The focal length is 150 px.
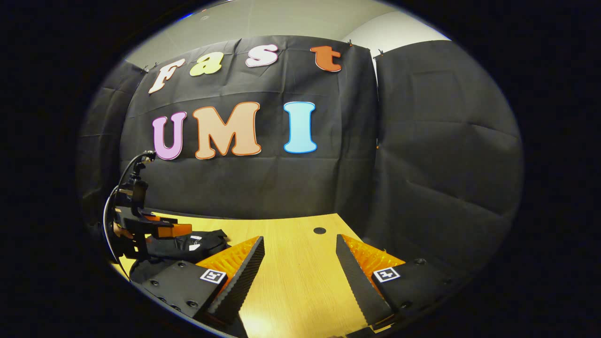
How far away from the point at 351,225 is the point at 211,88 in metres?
1.222

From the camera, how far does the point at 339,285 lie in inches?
12.41

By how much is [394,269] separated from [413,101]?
0.883 metres

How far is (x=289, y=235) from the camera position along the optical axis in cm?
59.5

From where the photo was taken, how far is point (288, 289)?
11.99 inches

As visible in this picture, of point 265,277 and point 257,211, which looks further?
point 257,211

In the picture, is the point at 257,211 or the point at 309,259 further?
the point at 257,211

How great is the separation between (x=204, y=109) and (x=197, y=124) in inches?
3.73

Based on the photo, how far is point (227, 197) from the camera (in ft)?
2.430

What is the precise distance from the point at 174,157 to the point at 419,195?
1.316m

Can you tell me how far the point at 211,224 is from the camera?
641 mm

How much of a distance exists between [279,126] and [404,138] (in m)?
0.647

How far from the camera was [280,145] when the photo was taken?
27.77 inches

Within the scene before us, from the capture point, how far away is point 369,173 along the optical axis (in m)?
0.810

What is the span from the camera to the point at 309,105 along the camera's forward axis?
662mm

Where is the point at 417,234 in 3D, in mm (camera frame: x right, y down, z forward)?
(660, 312, 608)

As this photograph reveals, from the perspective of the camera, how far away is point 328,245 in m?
0.517

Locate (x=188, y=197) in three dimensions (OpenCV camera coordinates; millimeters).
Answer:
(-606, 87, 710)

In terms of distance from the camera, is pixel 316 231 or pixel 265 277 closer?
pixel 265 277

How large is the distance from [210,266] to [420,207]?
2.863 ft

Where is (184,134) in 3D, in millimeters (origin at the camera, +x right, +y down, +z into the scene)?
(-591, -295, 621)
